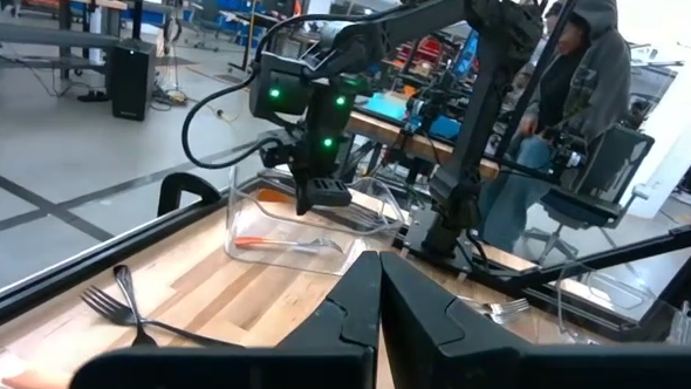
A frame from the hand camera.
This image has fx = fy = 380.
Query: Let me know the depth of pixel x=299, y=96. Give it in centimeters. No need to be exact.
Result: approx. 46 centimeters
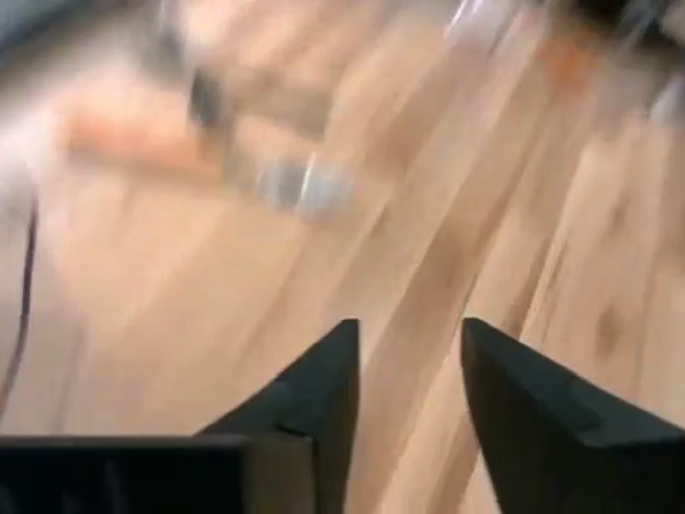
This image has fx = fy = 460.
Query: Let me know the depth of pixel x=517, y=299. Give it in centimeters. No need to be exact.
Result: approx. 34 centimeters
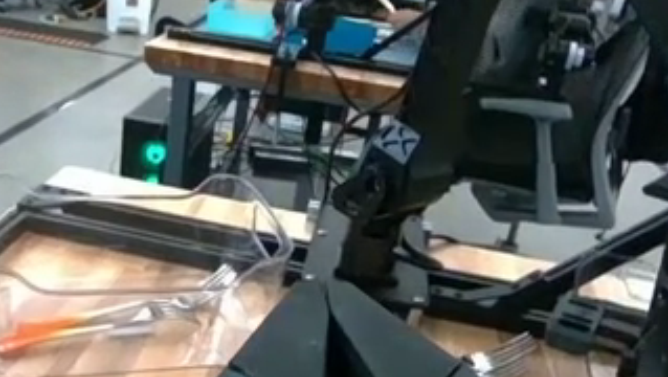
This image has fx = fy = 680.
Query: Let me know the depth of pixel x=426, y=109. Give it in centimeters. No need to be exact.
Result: approx. 61 centimeters
